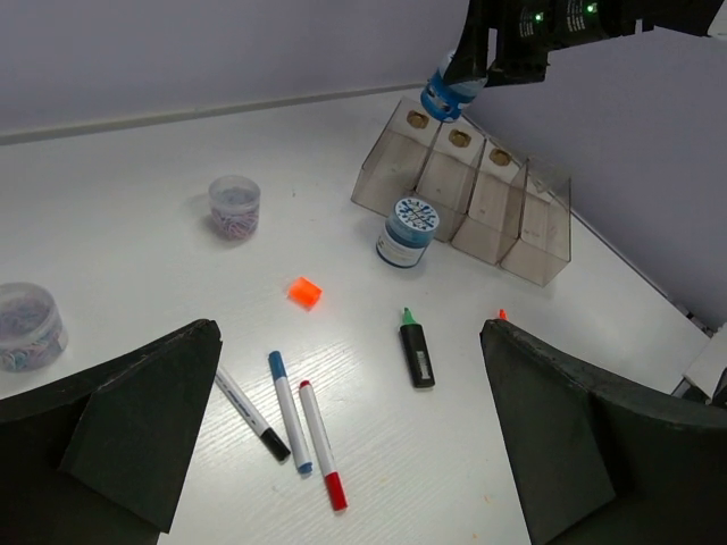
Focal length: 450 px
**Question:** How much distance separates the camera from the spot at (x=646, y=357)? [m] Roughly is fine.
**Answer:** The depth is 0.62 meters.

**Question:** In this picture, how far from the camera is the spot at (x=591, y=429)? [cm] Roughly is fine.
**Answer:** Maybe 8 centimeters.

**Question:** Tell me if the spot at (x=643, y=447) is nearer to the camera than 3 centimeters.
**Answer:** No.

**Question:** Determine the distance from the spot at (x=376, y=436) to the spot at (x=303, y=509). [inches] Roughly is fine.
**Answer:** Estimated: 4 inches.

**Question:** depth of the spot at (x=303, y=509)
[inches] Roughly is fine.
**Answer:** Its depth is about 15 inches.

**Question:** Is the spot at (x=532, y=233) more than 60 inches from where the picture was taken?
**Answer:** No.

